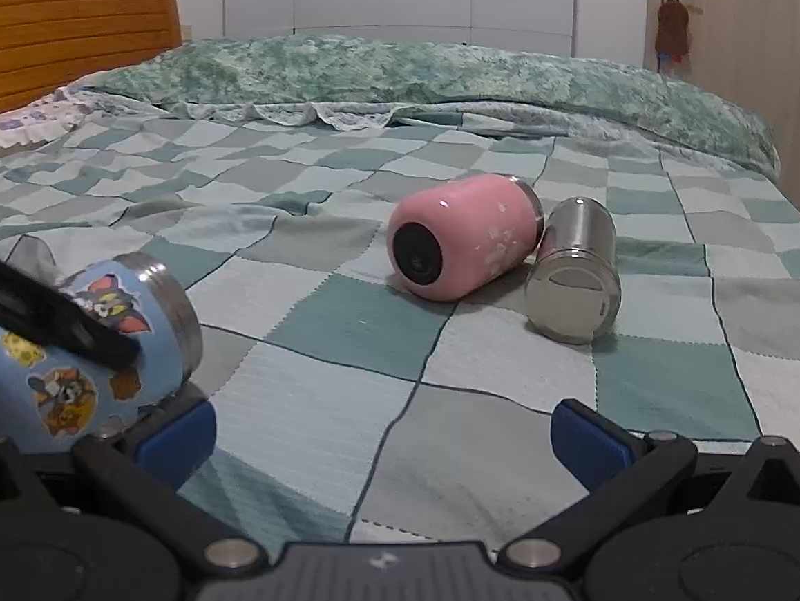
Question: Measure the width of the pink cup seen at (464, 235) from the image.
Answer: about 8.1 centimeters

Question: Is it the wooden headboard or the checked quilt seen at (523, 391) that's farther from the camera?
Answer: the wooden headboard

Question: Distance between the steel cup seen at (575, 280) and the checked quilt please
Answer: about 8.0 centimeters

Question: Depth estimate for the steel cup seen at (575, 280), please.
Answer: about 30.4 centimeters

